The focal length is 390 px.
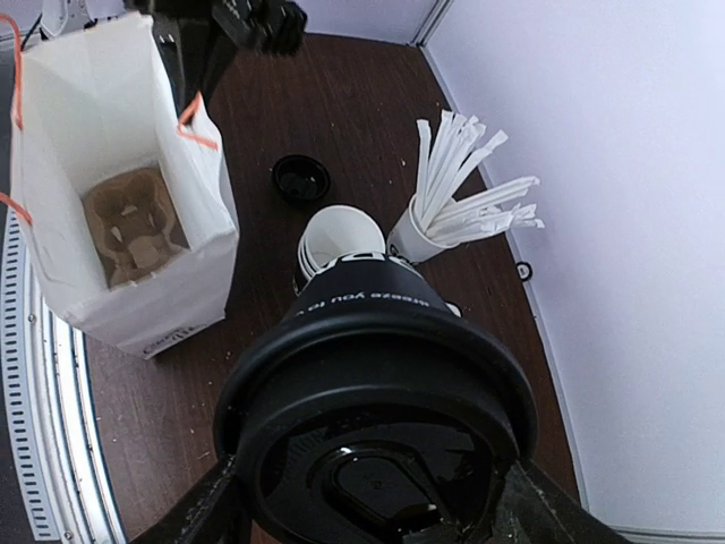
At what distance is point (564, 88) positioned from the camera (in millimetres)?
555

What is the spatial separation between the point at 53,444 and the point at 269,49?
48.3 centimetres

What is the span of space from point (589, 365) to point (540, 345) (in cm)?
9.9

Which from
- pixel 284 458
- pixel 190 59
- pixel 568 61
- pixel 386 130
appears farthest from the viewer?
pixel 386 130

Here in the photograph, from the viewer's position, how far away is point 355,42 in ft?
2.468

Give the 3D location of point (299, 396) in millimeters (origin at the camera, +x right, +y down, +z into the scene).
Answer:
(-14, 25, 73)

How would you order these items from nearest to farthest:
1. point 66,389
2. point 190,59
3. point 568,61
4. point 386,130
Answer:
point 190,59
point 66,389
point 568,61
point 386,130

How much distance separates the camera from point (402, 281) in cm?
12.1

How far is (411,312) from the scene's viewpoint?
0.083 metres

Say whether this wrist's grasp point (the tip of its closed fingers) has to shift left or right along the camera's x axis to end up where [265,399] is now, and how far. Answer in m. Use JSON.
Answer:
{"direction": "left", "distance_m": 0.024}

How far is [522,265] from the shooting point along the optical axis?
2.277ft

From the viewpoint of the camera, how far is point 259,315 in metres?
0.480

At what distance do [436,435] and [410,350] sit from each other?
0.065 ft

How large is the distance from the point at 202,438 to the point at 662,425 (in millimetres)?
668

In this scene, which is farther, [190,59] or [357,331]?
[190,59]

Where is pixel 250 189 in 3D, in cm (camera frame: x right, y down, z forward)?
(-17.2, -11.6, 53.8)

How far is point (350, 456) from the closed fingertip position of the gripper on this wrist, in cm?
2.0

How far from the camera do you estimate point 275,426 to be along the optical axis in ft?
0.241

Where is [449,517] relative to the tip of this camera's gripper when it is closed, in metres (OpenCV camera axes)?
(0.019, 0.010, -0.008)

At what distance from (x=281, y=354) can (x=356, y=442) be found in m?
0.026

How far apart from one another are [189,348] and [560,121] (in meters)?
0.673

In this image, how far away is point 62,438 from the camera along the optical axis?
32.7 centimetres

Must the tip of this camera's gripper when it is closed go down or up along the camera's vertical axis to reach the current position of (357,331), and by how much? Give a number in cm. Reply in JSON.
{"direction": "up", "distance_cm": 4.1}

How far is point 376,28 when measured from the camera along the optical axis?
0.801 m

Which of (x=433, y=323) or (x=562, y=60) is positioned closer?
(x=433, y=323)

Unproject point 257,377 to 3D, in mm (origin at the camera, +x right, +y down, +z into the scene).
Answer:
(-26, 26, 87)

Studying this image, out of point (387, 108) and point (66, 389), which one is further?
point (387, 108)
